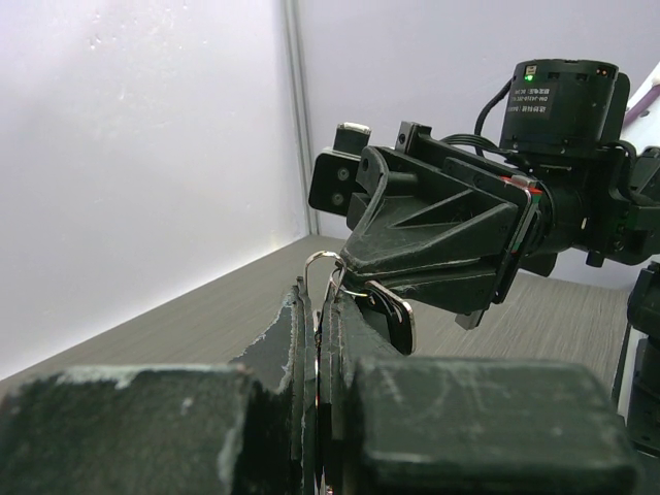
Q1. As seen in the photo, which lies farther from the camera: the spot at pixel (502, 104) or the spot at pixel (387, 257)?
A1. The spot at pixel (502, 104) is more distant.

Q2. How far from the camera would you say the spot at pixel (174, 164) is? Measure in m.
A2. Estimated at 0.768 m.

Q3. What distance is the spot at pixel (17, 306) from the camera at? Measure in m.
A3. Roughly 0.603 m.

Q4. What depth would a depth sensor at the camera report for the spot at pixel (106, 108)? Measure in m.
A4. About 0.659 m.

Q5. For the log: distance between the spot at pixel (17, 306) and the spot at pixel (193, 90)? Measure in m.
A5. Close to 0.475 m.

